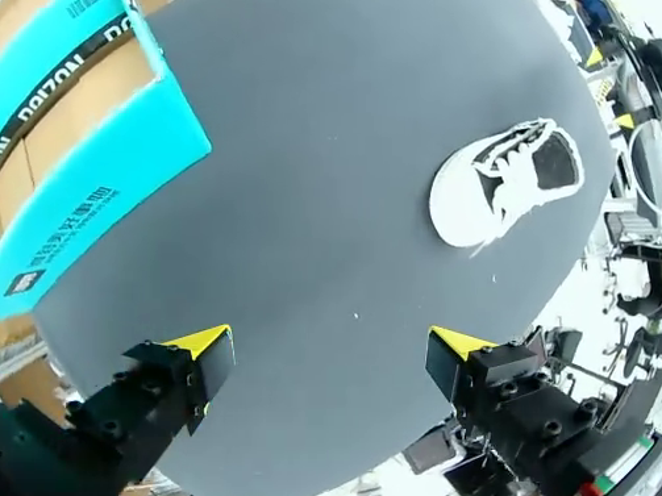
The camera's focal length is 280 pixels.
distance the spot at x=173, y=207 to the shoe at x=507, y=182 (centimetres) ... 33.7
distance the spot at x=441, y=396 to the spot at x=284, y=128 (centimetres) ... 38.7
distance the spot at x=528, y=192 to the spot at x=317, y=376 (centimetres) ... 29.5
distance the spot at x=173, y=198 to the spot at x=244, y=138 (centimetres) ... 9.3
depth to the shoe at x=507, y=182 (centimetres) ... 23.5
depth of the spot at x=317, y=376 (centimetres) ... 28.4
